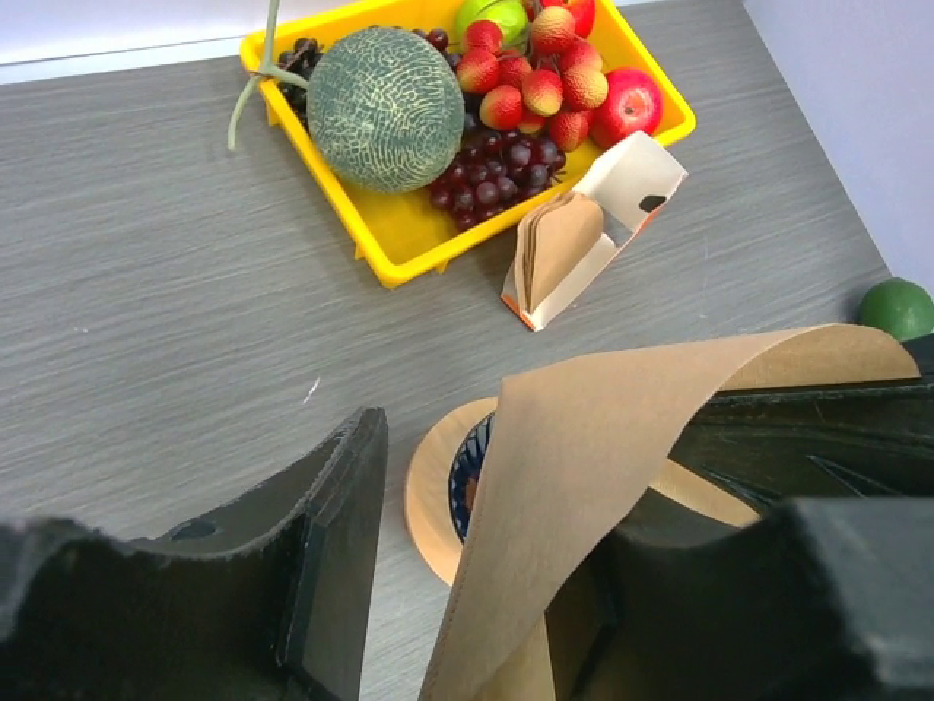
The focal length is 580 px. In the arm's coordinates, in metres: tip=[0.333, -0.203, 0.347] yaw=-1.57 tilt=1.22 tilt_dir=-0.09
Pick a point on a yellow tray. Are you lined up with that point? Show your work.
Yellow tray: at (406, 240)
Going straight down, the gripper lands at: (357, 509)
Offset right in the image ~ 0.028 m
Offset up in the image ~ 0.236 m
Image right, in the arm's axes = (cos(yaw), sin(yaw)) = (cos(-1.57), sin(-1.57)) = (0.001, -1.000)
Image up, in the arm's axes = (-sin(yaw), cos(yaw)) = (1.000, 0.001)
Move = offset right * image right + offset up * image up = 0.028 * (0.001, -1.000) + 0.236 * (1.000, 0.001) = (0.236, -0.028) m
New position = tip + move = (0.333, -0.203) + (0.236, -0.028) = (0.569, -0.231) m
Length of the move = sqrt(0.236**2 + (-0.028)**2) = 0.238 m
Lined up (within 0.02 m)? 0.238 >= 0.02, so no
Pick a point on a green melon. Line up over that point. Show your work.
Green melon: at (384, 91)
Going straight down, the gripper lands at: (357, 509)
Offset right in the image ~ -0.011 m (measured parallel to the ground, though from here the point appears right of the landing spot)
Offset up in the image ~ 0.266 m
Image right, in the arm's axes = (cos(yaw), sin(yaw)) = (cos(-1.57), sin(-1.57)) = (0.001, -1.000)
Image up, in the arm's axes = (-sin(yaw), cos(yaw)) = (1.000, 0.001)
Move = offset right * image right + offset up * image up = -0.011 * (0.001, -1.000) + 0.266 * (1.000, 0.001) = (0.266, 0.011) m
New position = tip + move = (0.333, -0.203) + (0.266, 0.011) = (0.599, -0.192) m
Length of the move = sqrt(0.266**2 + 0.011**2) = 0.266 m
Lined up already (within 0.02 m)? 0.266 >= 0.02, so no
